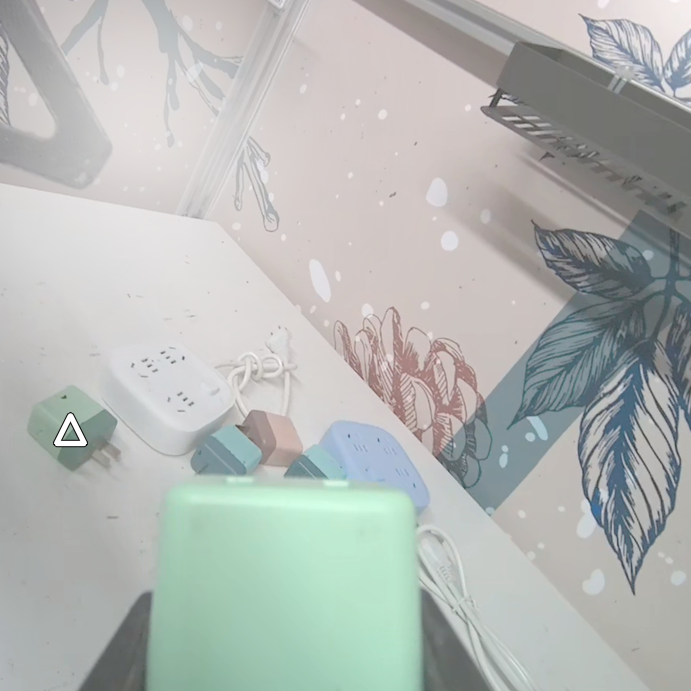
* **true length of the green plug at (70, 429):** 0.06 meters
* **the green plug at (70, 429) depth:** 0.35 meters
